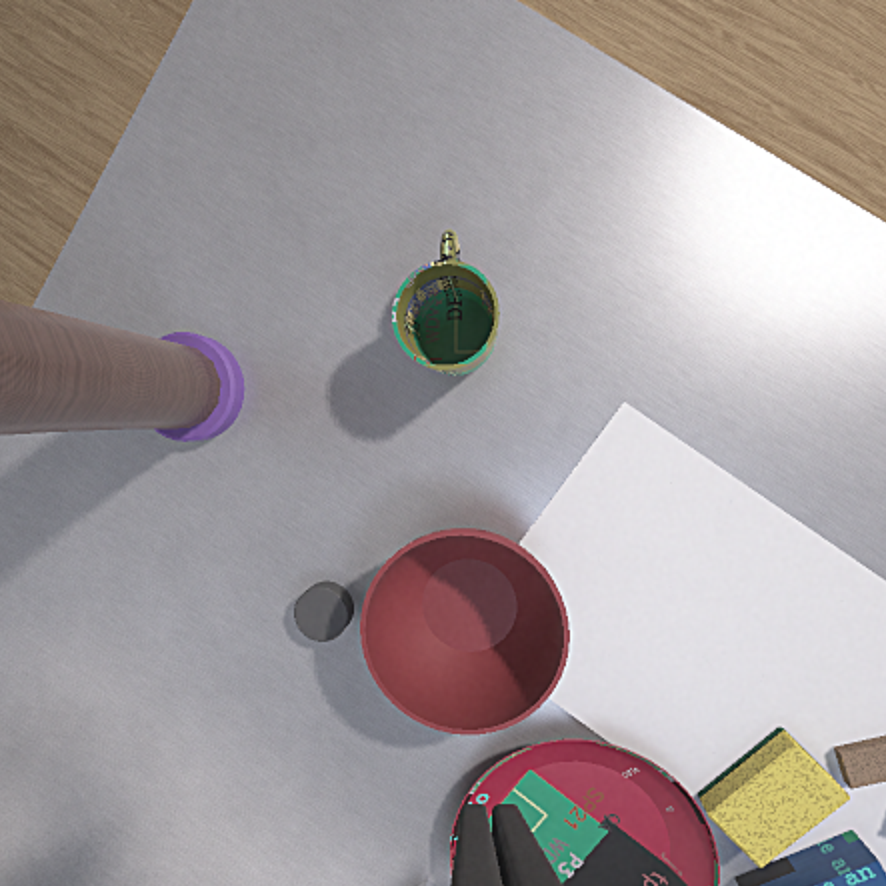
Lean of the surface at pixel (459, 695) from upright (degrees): 25 deg
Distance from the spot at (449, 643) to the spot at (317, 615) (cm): 11 centimeters
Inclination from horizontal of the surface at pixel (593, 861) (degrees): 0 deg
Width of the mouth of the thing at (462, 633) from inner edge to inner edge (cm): 14 centimeters
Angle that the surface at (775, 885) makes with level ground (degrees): 90 deg
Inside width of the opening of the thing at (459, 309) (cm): 7 centimeters
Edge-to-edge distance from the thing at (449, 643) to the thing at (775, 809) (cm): 16 centimeters
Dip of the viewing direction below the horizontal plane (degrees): 84 deg
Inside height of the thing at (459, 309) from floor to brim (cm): 8 centimeters
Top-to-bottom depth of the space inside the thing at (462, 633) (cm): 7 centimeters
